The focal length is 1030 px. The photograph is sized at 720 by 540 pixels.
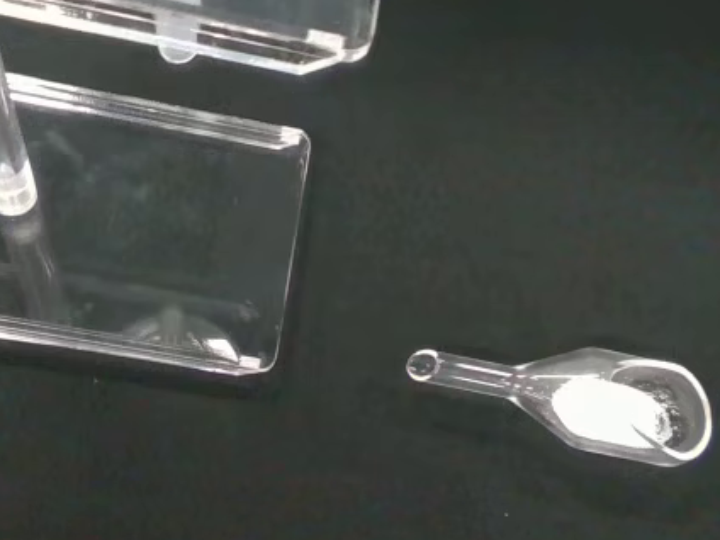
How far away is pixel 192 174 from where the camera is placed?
38.1cm

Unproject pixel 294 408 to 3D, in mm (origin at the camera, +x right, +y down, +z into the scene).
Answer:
(-22, 48, 356)

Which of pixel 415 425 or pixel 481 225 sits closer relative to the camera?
pixel 415 425

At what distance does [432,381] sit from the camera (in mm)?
366

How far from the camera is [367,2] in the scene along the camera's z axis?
20.0cm

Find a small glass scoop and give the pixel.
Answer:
(593, 401)

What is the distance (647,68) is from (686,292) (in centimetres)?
10.0

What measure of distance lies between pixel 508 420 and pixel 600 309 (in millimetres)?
58

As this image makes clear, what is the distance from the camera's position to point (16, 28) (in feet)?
1.288

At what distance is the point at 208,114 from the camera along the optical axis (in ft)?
1.284

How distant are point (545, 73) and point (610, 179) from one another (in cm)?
5.2

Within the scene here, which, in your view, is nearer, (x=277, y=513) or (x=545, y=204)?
(x=277, y=513)

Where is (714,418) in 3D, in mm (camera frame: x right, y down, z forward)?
(128, 54, 383)

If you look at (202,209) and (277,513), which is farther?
(202,209)

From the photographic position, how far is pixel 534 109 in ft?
1.375

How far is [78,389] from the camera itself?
13.61 inches

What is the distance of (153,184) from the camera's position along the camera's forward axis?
14.82 inches

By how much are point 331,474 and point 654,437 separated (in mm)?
114
